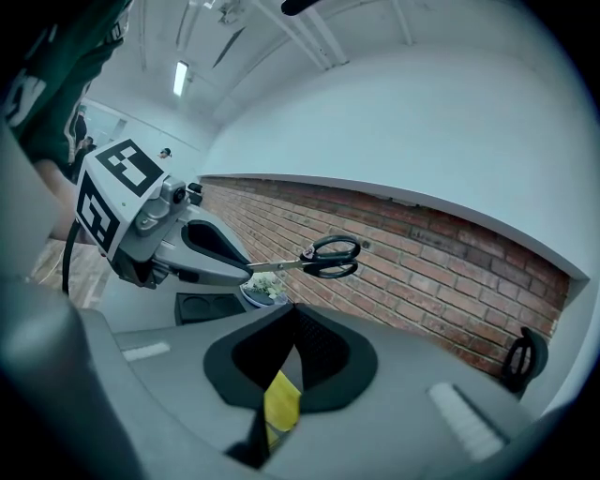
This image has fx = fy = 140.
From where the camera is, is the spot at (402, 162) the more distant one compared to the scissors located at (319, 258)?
Yes.

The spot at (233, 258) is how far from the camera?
About 16.5 centimeters.

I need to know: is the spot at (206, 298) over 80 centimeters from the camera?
No.

